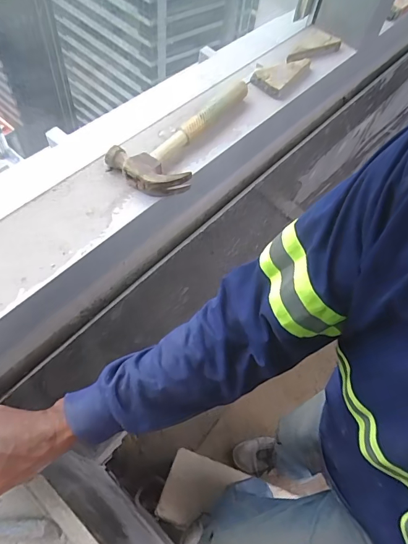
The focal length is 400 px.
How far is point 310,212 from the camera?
35.5 centimetres

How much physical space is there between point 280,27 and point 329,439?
33.36 inches

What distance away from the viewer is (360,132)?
103.6cm

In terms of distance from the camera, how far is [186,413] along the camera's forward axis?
17.50 inches

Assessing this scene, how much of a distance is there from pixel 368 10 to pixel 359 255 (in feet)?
2.131

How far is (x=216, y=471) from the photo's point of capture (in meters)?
1.180

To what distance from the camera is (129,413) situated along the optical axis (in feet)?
1.383

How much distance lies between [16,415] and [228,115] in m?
0.514

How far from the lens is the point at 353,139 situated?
3.338 feet

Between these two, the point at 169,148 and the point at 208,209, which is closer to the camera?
the point at 169,148

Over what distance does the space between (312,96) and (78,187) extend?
47.4 centimetres

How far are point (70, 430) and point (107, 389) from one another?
0.176 ft

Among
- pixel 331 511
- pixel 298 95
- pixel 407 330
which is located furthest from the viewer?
pixel 298 95

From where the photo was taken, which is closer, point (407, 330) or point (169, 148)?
point (407, 330)

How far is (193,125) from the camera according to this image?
23.64 inches

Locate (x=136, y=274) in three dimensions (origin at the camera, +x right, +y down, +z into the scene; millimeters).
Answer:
(-110, 4, 647)

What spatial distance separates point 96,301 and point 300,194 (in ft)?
1.959

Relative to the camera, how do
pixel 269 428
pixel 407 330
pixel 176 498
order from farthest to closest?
1. pixel 269 428
2. pixel 176 498
3. pixel 407 330

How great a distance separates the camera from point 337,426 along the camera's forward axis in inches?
20.93

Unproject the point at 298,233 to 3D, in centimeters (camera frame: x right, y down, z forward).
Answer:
(8.7, -3.5, 36.4)

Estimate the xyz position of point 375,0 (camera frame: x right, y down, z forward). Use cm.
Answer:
(30.7, -48.5, 70.8)

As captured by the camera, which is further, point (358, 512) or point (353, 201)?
point (358, 512)

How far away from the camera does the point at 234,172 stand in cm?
69.5
